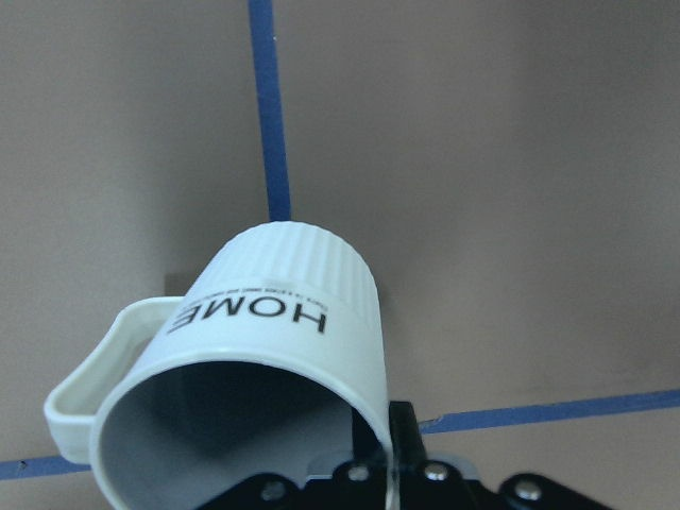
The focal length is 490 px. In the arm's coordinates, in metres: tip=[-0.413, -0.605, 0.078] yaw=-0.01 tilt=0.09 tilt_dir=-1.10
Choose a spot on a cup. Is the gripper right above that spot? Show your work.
Cup: at (152, 427)
Spot straight below the gripper: (361, 345)
Gap right in the image ~ -0.076 m
Gap up in the image ~ 0.000 m
Image right, in the arm's axes = (cos(yaw), sin(yaw)) = (cos(-0.01), sin(-0.01)) = (1.000, -0.010)
Image up, in the arm's axes = (-sin(yaw), cos(yaw)) = (0.010, 1.000)
Move = gap right * image right + gap up * image up = -0.076 * (1.000, -0.010) + 0.000 * (0.010, 1.000) = (-0.076, 0.001) m
Target = tip + move = (-0.413, -0.605) + (-0.076, 0.001) = (-0.489, -0.604) m
Length of the move = sqrt((-0.076)**2 + 0.001**2) = 0.076 m
Lined up (within 0.02 m)? 0.076 >= 0.02, so no
